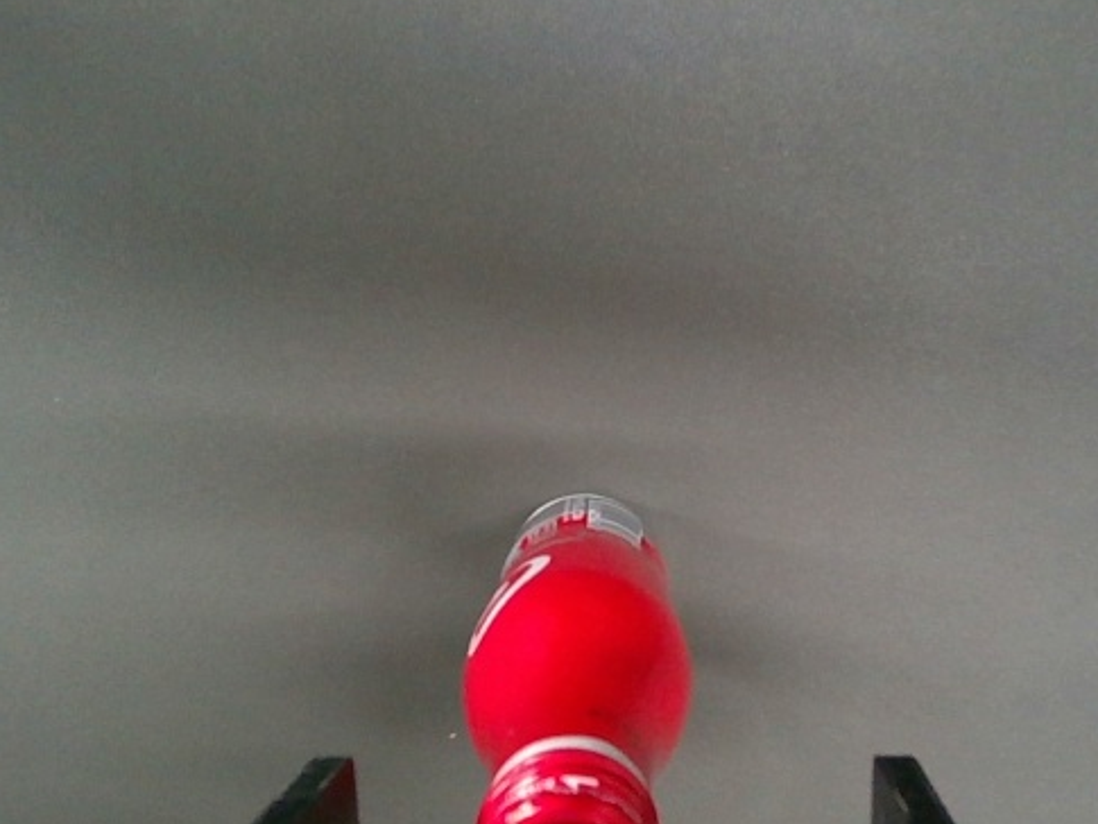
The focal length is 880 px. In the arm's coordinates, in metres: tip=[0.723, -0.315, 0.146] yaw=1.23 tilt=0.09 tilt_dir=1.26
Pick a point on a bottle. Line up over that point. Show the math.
Bottle: at (573, 664)
Going straight down, the gripper lands at: (605, 771)
Error right in the picture ≈ -0.006 m
Error up in the picture ≈ 0.014 m
Picture right, in the arm's axes = (cos(yaw), sin(yaw)) = (cos(1.23), sin(1.23)) = (0.334, 0.942)
Picture up, in the arm's axes = (-sin(yaw), cos(yaw)) = (-0.942, 0.334)
Move = error right * picture right + error up * picture up = -0.006 * (0.334, 0.942) + 0.014 * (-0.942, 0.334) = (-0.015, -0.001) m
Target = tip + move = (0.723, -0.315) + (-0.015, -0.001) = (0.708, -0.316) m
Distance to move = sqrt((-0.015)^2 + (-0.001)^2) = 0.015 m
Lined up already (within 0.02 m)? 0.015 < 0.02, so yes
